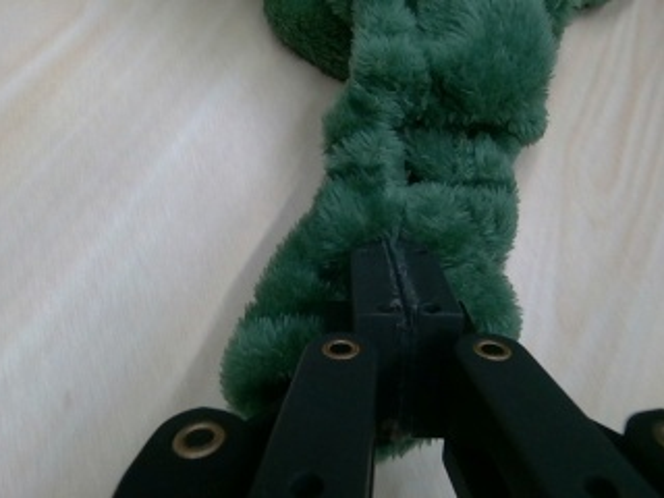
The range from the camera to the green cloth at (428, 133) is 4.0 inches.
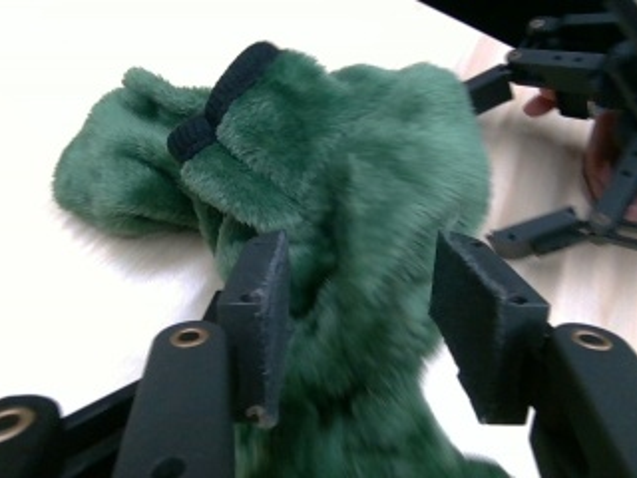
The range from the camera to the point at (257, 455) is 4.3 inches.
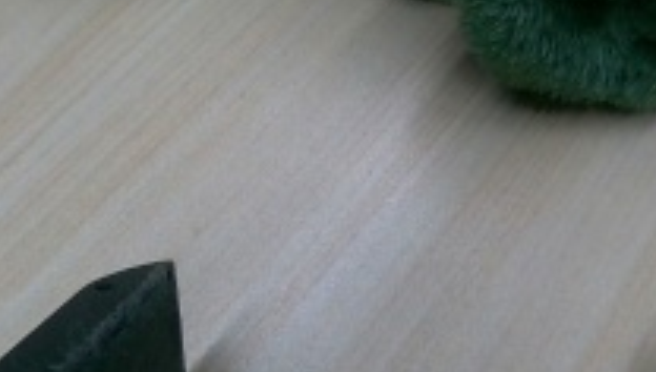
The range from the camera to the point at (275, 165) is 5.0 inches.
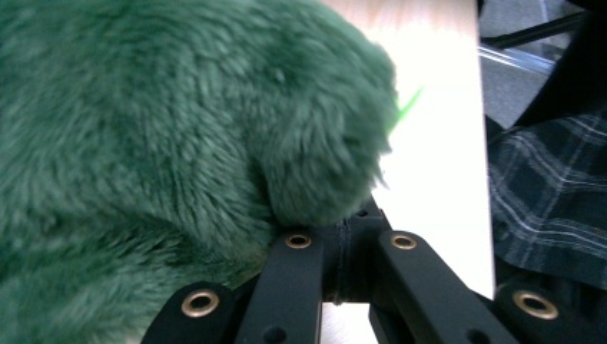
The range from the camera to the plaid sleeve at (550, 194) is 9.5 inches.
